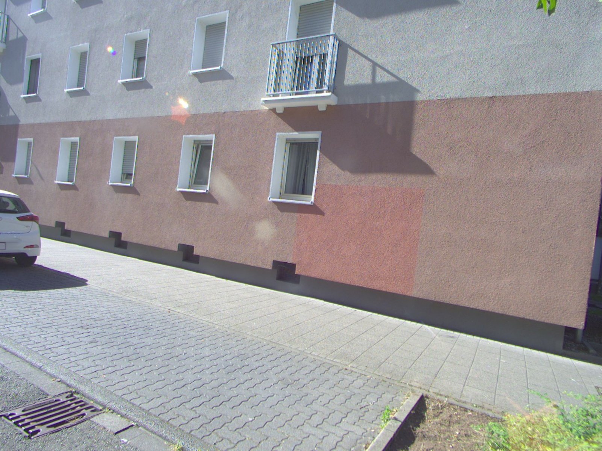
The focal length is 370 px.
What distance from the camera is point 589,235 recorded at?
5146 millimetres

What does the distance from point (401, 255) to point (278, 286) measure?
9.11ft

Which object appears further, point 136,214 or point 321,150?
point 136,214

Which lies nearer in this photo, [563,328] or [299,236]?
[563,328]

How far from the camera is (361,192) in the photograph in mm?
6900

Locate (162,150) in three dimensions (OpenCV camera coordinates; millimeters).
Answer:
(-3585, -1854, 9746)

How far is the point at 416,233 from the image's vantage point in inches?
250

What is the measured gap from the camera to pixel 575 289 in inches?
204

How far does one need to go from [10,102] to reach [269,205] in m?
12.5

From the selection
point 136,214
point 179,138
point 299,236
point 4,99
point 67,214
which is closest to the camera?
point 299,236

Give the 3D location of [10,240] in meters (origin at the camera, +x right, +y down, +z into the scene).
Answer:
(-5.35, 0.27, 6.95)

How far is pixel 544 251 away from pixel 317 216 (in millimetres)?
3831

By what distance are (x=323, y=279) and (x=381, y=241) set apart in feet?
4.42

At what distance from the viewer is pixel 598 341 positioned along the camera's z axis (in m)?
5.98

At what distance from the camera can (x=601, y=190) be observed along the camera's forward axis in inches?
201

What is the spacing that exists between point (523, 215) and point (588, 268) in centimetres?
109

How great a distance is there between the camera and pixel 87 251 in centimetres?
1065

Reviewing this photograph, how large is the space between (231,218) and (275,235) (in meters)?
1.24

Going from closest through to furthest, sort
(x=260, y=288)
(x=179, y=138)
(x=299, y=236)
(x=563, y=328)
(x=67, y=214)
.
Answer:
(x=563, y=328), (x=299, y=236), (x=260, y=288), (x=179, y=138), (x=67, y=214)

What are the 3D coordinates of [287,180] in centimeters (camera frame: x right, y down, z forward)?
(-30, -97, 836)

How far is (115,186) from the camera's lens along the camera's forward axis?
420 inches

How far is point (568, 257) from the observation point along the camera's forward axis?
5.25 metres
